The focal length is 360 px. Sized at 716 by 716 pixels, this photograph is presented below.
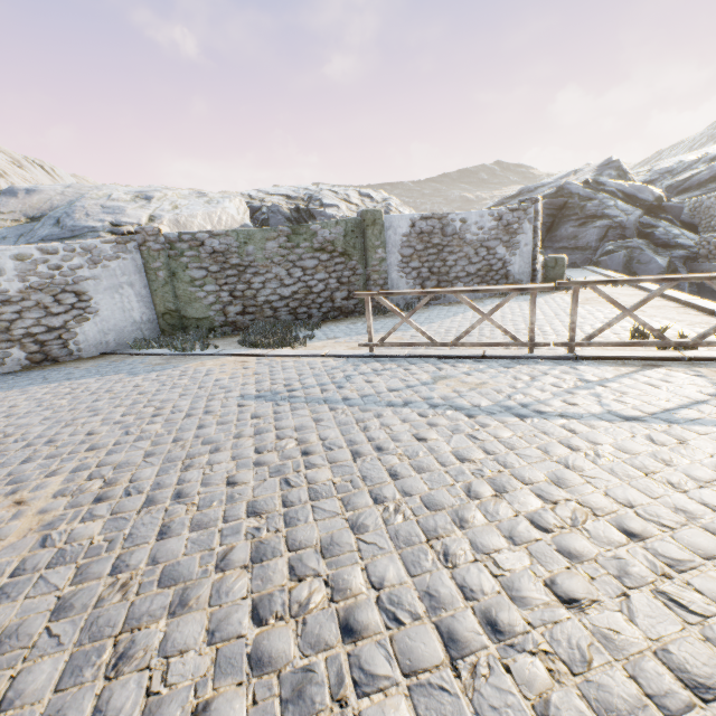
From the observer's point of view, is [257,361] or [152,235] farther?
[152,235]

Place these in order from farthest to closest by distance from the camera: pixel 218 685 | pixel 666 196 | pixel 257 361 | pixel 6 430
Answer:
1. pixel 666 196
2. pixel 257 361
3. pixel 6 430
4. pixel 218 685

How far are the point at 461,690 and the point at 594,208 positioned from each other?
23018 millimetres

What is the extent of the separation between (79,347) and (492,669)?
11.4m

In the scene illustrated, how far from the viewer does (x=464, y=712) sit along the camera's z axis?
162 cm

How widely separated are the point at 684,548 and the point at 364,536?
209 cm

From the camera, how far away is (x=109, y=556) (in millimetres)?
2727

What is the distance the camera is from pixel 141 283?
9961mm

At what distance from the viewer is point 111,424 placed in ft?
16.9

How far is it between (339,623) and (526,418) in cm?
303

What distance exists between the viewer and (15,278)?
8.67 metres

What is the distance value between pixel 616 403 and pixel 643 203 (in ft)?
68.1

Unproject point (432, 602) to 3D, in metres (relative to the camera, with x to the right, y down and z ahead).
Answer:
(0.44, 1.45, 2.13)

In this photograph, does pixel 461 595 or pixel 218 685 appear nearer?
pixel 218 685

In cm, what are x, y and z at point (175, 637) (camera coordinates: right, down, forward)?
(-106, 162, 208)

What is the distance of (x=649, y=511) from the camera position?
8.64 feet

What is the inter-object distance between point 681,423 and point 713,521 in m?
1.59

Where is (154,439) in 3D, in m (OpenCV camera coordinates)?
(-2.59, 1.03, 4.56)

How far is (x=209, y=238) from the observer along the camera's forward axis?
10.1 m

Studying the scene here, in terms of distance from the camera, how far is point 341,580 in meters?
2.33

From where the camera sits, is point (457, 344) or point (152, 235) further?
point (152, 235)

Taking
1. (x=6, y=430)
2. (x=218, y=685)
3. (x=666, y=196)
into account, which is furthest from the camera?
(x=666, y=196)

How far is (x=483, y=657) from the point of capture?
182 centimetres
